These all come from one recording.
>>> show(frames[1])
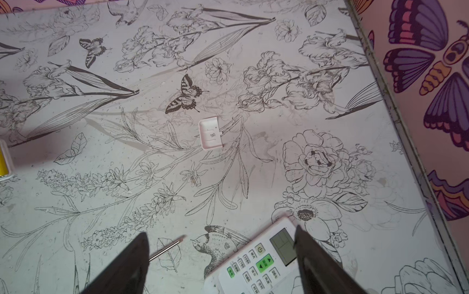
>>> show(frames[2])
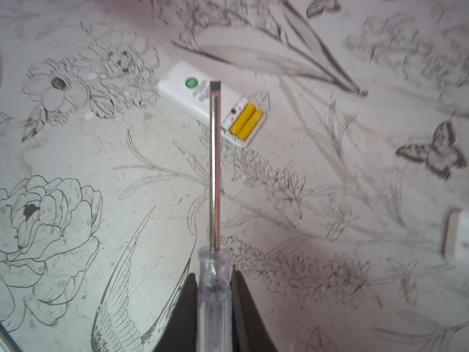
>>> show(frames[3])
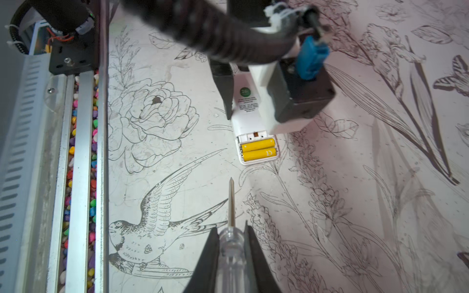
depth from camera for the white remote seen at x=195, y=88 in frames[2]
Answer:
229 mm.
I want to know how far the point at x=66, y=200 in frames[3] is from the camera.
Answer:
206 mm.
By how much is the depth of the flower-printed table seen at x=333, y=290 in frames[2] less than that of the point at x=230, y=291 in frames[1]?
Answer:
42 mm.
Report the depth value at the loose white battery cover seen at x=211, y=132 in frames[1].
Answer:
323 mm.
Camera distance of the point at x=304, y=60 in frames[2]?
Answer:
285 mm.
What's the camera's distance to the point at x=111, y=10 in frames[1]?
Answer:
435 mm.
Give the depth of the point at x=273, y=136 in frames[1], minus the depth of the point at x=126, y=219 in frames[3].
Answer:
130 mm.
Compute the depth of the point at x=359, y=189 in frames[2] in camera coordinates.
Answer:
237 mm.
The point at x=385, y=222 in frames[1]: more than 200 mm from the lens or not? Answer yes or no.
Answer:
Yes.
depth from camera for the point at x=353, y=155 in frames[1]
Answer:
313 mm.
